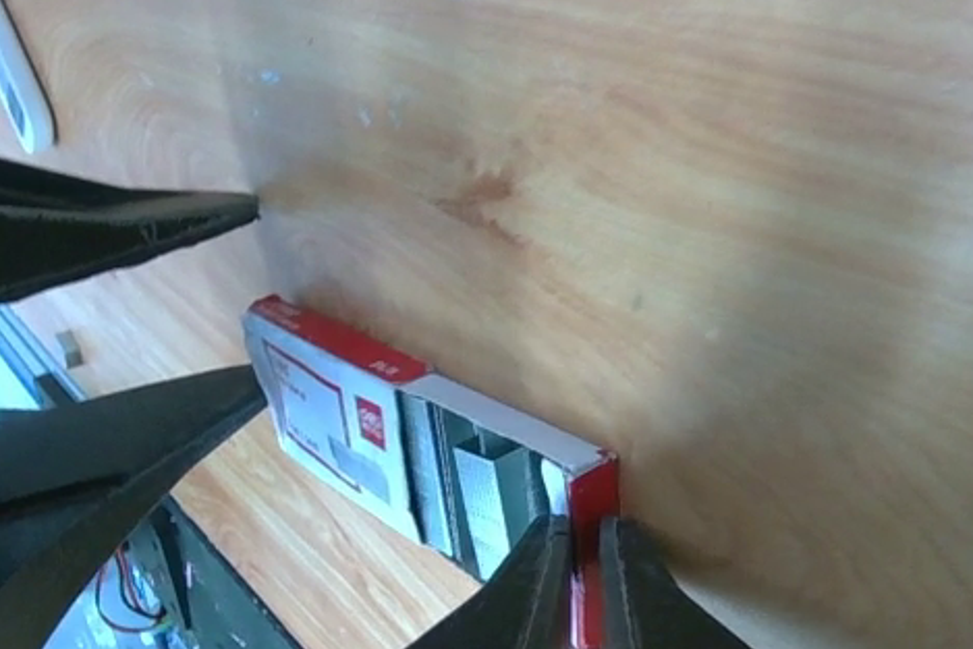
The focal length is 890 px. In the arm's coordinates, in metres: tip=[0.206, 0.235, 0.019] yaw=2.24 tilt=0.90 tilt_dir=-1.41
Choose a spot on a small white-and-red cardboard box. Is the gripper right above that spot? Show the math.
Small white-and-red cardboard box: pixel (430, 453)
Where the gripper would land: (596, 514)
Offset right in the picture ≈ -0.035 m
Offset up in the picture ≈ 0.002 m
Picture right, in the arm's axes = (cos(yaw), sin(yaw)) = (cos(2.24), sin(2.24)) = (-0.620, 0.784)
Picture up, in the arm's axes = (-sin(yaw), cos(yaw)) = (-0.784, -0.620)
Move = offset right × picture right + offset up × picture up = -0.035 × (-0.620, 0.784) + 0.002 × (-0.784, -0.620) = (0.020, -0.029) m
Goal = tip + move = (0.206, 0.235) + (0.020, -0.029) = (0.226, 0.206) m
Length of the move = √(0.020² + (-0.029)²) = 0.035 m
Lined up (within 0.02 m)? 0.035 ≥ 0.02, so no
